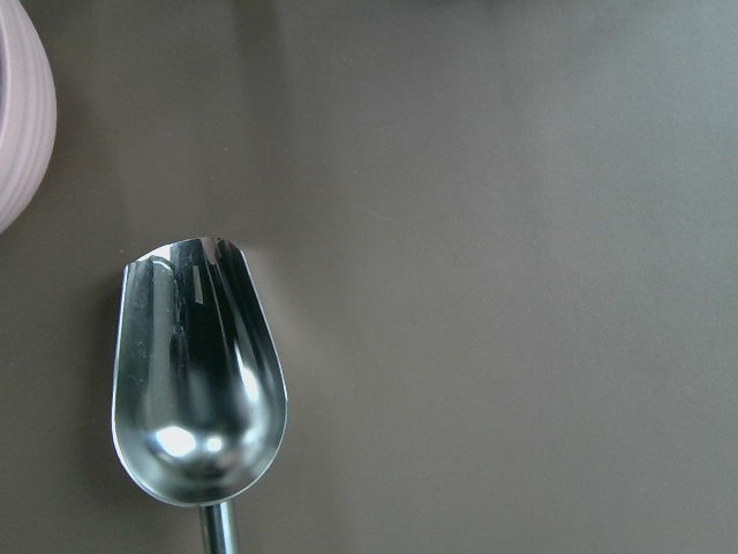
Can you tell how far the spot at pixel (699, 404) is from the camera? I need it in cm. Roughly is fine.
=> Roughly 33 cm from the viewpoint.
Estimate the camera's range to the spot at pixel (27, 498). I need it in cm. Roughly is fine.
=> 34 cm.
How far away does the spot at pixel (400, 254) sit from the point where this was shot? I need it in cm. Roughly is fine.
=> 33 cm.
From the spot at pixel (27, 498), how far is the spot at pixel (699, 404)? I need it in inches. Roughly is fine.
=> Straight line: 17 in.
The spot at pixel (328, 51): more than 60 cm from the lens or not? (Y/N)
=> N
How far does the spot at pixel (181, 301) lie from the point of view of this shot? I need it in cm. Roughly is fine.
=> Approximately 32 cm.
